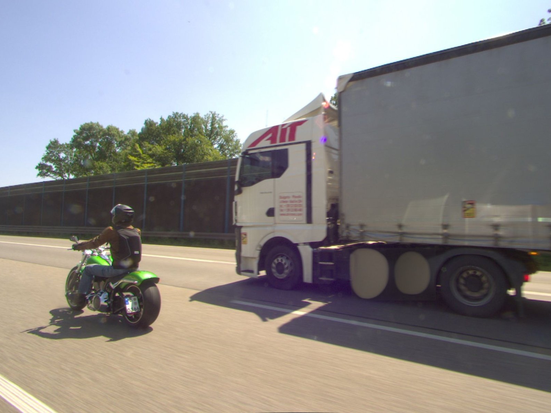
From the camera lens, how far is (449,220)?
5.08 meters

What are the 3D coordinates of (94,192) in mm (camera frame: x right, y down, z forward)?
(-14846, -1052, 28826)

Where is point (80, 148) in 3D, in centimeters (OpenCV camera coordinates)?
(-3598, -1029, 6510)

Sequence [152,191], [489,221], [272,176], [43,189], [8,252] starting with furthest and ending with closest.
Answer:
[43,189], [152,191], [8,252], [272,176], [489,221]

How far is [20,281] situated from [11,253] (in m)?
8.19

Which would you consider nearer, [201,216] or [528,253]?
[528,253]

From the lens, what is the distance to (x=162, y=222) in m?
23.5

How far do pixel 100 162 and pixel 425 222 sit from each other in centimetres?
6636

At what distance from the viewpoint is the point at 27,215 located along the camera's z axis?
36036 millimetres

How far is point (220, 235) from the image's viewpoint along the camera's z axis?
719 inches

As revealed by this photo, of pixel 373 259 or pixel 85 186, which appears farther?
pixel 85 186

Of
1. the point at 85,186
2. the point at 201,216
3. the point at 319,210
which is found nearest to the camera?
the point at 319,210

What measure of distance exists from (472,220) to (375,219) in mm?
1553

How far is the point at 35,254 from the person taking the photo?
14.2 m

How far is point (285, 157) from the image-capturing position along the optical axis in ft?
23.2

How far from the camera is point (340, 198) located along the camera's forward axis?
629 centimetres

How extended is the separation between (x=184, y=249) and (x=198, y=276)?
845 centimetres

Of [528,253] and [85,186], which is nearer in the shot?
[528,253]

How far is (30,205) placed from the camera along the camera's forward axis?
35.7 meters

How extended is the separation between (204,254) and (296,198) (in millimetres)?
8491

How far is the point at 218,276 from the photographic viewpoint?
29.0 ft

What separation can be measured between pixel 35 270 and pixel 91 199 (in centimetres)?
2105

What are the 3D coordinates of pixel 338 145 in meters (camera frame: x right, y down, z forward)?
(1.19, -1.11, 6.32)
